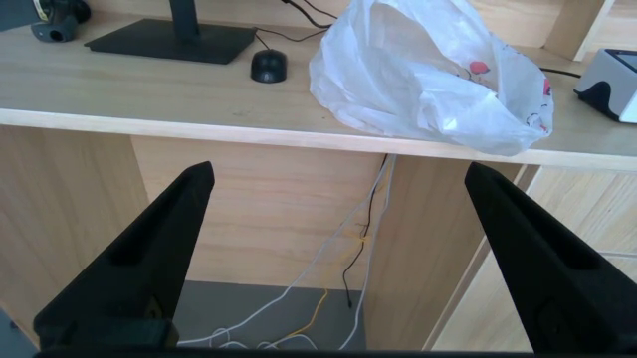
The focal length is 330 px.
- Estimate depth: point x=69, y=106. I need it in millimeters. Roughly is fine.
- 359 mm
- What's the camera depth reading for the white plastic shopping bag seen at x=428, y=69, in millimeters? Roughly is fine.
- 266 mm
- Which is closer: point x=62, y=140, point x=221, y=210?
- point x=62, y=140
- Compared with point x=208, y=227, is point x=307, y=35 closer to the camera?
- yes
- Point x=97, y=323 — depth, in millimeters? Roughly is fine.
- 65 mm
